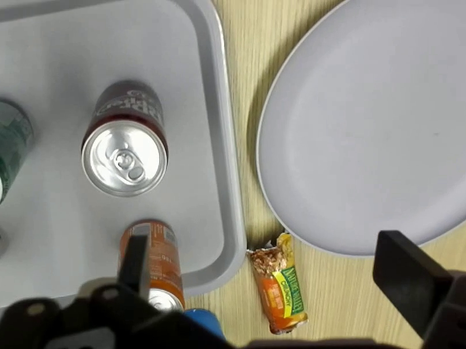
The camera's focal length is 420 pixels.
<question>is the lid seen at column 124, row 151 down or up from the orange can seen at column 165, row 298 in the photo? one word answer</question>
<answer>Up</answer>
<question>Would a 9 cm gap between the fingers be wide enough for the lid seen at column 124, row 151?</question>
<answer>Yes</answer>
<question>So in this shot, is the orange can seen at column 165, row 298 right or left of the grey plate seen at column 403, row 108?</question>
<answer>Left</answer>
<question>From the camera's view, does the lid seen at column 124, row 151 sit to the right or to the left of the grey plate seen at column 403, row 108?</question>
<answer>Left</answer>
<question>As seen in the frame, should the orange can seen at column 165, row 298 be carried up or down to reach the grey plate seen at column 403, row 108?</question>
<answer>Up</answer>
